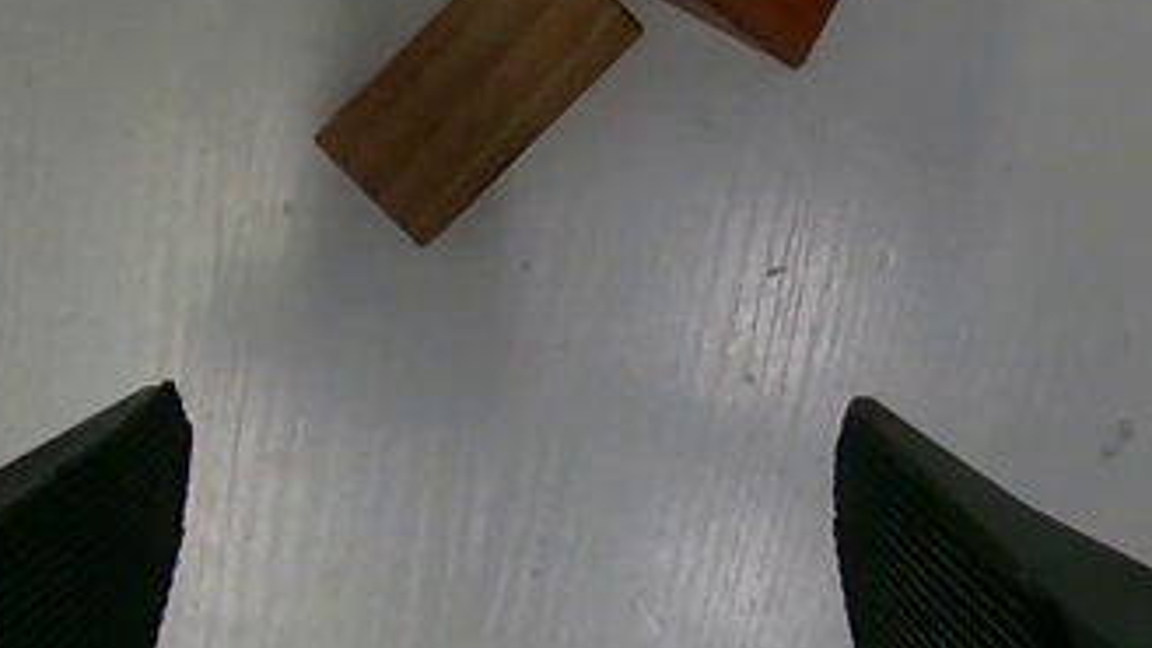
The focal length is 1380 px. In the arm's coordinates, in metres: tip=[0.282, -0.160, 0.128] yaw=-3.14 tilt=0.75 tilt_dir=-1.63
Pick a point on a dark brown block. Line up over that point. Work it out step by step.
Dark brown block: at (530, 36)
Going straight down, the gripper lands at: (498, 272)
Gap right in the picture ≈ 0.005 m
Gap up in the picture ≈ 0.046 m
Picture right, in the arm's axes = (cos(yaw), sin(yaw)) = (cos(-3.14), sin(-3.14)) = (-1.000, -0.002)
Picture up, in the arm's axes = (-sin(yaw), cos(yaw)) = (0.002, -1.000)
Move = gap right * picture right + gap up * picture up = 0.005 * (-1.000, -0.002) + 0.046 * (0.002, -1.000) = (-0.005, -0.046) m
Target = tip + move = (0.282, -0.160) + (-0.005, -0.046) = (0.277, -0.206) m
Length of the move = sqrt((-0.005)^2 + (-0.046)^2) = 0.046 m
Lined up to begin with (within 0.02 m)? 0.046 >= 0.02, so no
